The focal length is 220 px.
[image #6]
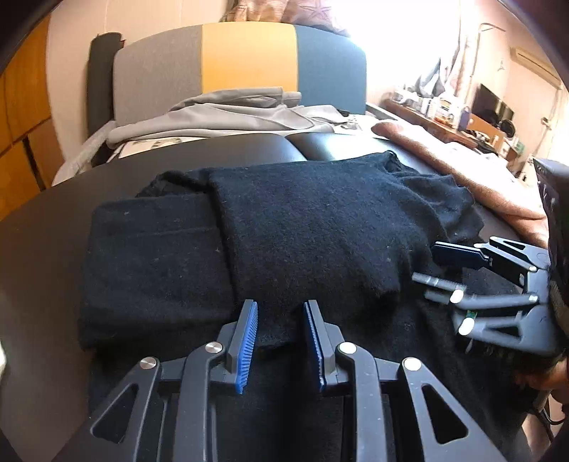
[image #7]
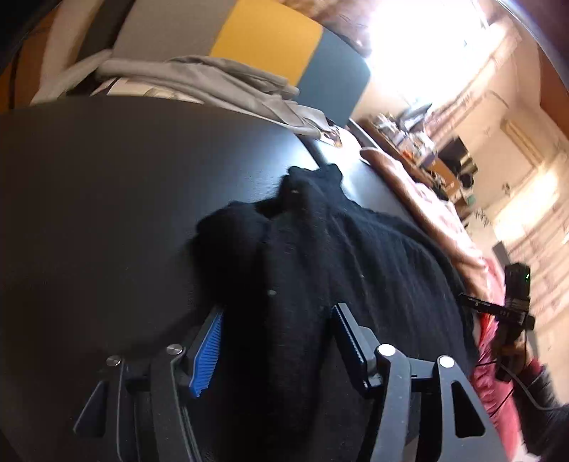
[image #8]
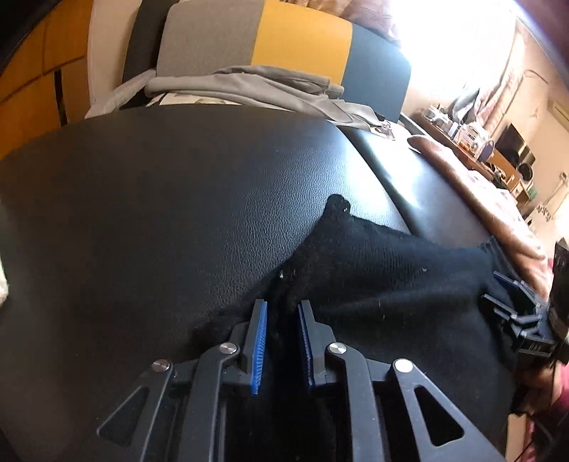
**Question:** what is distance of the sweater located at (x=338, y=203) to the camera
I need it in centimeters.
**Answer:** 21.3 cm

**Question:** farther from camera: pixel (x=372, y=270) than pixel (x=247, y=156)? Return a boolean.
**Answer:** false

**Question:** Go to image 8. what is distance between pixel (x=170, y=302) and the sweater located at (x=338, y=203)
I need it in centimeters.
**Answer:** 17.5 cm

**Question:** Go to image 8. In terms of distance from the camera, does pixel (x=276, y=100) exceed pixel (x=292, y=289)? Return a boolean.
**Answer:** true

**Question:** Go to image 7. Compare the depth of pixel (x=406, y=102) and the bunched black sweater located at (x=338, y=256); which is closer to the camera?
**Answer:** the bunched black sweater located at (x=338, y=256)

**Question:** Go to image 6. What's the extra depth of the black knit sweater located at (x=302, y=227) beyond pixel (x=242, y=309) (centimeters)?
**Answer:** 4.1 cm

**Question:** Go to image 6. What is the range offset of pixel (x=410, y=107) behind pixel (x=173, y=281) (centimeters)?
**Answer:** 88.1 cm

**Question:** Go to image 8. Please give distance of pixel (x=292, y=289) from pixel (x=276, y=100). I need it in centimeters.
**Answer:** 63.6 cm

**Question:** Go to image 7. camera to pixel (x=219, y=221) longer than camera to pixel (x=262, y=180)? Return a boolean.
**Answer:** false

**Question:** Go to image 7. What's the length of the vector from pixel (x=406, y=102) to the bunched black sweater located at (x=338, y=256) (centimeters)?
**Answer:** 185.6 cm

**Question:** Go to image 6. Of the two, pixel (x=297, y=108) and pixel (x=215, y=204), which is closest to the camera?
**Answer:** pixel (x=215, y=204)

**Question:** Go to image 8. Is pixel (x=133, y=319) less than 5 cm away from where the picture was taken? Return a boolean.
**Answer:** false

